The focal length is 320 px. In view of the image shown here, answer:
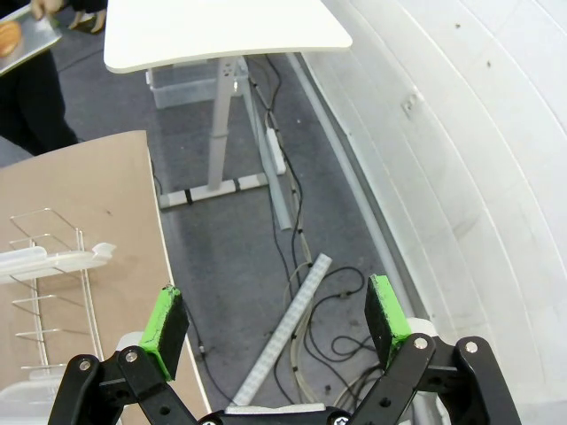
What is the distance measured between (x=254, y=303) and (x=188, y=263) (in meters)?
0.328

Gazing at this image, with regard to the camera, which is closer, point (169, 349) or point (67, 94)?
point (169, 349)

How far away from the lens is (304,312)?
1.336 meters

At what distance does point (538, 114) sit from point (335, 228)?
102.2 cm

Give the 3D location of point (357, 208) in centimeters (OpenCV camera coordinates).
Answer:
(36.8, -4.9, 157.9)

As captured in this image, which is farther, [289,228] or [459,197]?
[289,228]

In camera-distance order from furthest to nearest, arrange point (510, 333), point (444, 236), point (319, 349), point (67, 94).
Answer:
point (67, 94), point (319, 349), point (444, 236), point (510, 333)

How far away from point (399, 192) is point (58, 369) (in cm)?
138.2

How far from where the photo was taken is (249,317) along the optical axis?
1.290 m

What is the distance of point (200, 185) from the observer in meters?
1.455

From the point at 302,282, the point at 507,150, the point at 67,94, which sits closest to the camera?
the point at 507,150

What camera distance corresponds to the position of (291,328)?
128.7cm

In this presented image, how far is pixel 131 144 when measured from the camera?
1.569 ft

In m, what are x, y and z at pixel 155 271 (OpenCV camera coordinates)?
(-0.174, 0.072, 0.410)

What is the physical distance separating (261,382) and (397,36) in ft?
4.975

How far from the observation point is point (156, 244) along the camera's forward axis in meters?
0.425

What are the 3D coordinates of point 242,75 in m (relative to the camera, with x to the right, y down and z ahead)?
(-0.225, -0.778, 1.634)

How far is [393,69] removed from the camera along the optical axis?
120.2cm

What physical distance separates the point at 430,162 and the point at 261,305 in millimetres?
899

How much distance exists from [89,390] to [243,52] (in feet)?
2.267

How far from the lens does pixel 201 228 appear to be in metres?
1.389

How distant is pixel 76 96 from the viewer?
1.498 m

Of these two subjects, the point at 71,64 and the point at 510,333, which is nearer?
the point at 510,333
